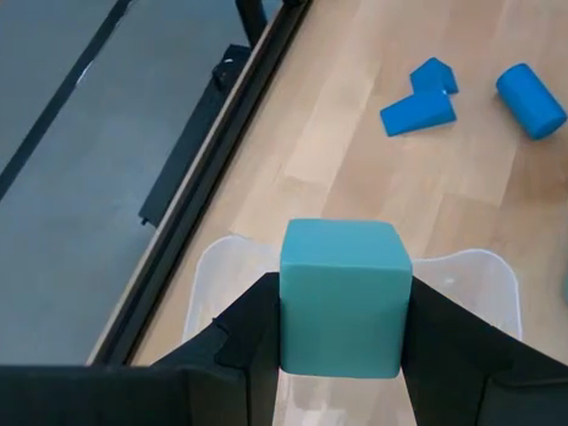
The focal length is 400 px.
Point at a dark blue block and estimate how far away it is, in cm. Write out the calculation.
Pixel: (536, 109)
Opposite edges: (506, 72), (553, 131)
Size in pixels = sqrt((553 - 506)^2 + (131 - 72)^2) = 75 px
Physical size ≈ 6.5 cm
Distance = focal length * physical size / size in pixels = 400 * 6.5 / 75 = 34.7 cm
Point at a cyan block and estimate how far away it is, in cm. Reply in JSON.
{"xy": [346, 269], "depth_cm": 8.5}
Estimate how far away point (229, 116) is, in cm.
38.2
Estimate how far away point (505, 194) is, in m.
0.33
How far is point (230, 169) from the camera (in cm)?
38.0
